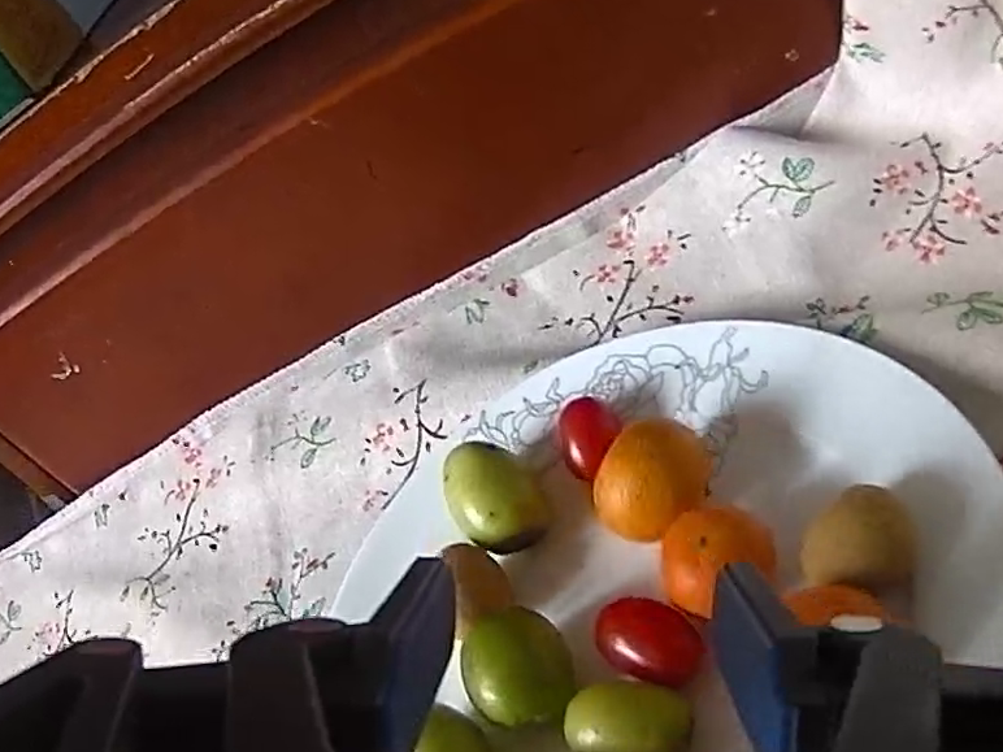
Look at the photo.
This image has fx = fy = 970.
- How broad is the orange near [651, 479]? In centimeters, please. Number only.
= 2.8
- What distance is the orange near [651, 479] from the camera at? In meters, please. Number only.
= 0.248
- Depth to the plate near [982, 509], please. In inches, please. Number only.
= 8.6
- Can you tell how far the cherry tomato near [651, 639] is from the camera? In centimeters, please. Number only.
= 23.0
